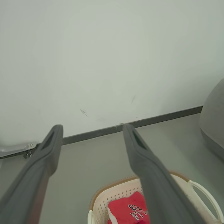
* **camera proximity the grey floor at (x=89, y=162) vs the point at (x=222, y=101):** point at (x=222, y=101)
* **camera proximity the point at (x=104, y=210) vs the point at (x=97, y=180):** point at (x=104, y=210)
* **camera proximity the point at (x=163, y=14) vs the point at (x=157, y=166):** point at (x=157, y=166)
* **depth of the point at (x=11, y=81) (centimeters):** 61.7
